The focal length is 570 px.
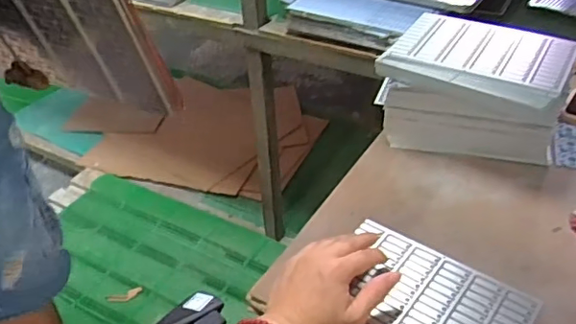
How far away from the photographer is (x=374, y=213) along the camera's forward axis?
2.128 ft

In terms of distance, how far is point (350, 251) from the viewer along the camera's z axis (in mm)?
530

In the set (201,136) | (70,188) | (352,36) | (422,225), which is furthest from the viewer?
(201,136)

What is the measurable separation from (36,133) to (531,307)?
6.484 feet

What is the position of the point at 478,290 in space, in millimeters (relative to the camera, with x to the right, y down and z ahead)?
(182, 123, 544)

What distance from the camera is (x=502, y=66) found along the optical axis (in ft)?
2.116

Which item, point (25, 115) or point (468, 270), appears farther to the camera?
point (25, 115)

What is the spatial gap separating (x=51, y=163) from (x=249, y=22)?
122.2cm

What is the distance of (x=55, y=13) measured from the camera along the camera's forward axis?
2.300ft

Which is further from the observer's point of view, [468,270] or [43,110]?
[43,110]

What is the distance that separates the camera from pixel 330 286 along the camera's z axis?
0.488 meters

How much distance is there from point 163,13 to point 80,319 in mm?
723

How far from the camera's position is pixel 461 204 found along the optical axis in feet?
2.072

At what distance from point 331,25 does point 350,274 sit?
0.690m

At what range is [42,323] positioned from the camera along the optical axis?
106.7 centimetres

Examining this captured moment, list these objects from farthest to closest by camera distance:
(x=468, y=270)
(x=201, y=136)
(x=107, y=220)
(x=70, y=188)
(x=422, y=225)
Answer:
(x=201, y=136), (x=70, y=188), (x=107, y=220), (x=422, y=225), (x=468, y=270)

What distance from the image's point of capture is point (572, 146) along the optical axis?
28.58 inches

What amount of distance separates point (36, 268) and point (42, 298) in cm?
10.1

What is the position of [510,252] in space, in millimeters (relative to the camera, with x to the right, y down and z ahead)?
(226, 92, 579)

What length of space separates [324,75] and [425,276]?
1891mm

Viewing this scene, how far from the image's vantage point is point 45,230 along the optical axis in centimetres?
91.4

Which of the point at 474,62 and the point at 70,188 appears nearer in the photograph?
the point at 474,62

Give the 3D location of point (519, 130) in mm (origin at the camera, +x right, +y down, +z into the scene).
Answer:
(266, -36, 653)
